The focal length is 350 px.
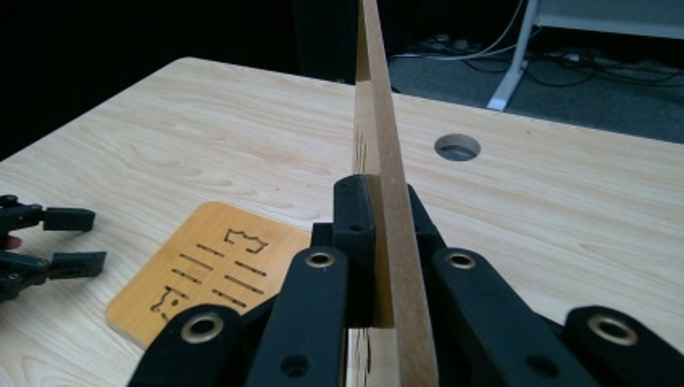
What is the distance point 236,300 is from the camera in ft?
0.92

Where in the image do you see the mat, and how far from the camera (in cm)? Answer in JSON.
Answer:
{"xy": [379, 152], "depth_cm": 8.6}

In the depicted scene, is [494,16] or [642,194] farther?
[494,16]

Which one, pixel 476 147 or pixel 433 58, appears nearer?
pixel 476 147

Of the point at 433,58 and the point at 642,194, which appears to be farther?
the point at 433,58

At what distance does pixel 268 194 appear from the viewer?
0.37m

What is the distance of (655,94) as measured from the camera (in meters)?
1.45

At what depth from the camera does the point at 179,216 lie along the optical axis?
36.5 centimetres

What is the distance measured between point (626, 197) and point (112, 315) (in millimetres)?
457

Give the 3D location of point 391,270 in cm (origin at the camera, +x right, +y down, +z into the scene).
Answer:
(0.9, 1.4, 6.5)

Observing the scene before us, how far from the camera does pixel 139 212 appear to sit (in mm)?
377

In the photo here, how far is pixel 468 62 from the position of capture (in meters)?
1.79

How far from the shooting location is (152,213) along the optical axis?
373 mm

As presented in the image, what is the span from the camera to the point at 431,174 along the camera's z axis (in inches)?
14.36

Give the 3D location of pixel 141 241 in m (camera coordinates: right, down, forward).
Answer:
(-0.199, 0.048, 0.347)

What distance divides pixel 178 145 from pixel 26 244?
0.617 ft

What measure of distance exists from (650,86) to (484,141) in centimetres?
164.6

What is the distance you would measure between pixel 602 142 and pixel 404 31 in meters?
1.76
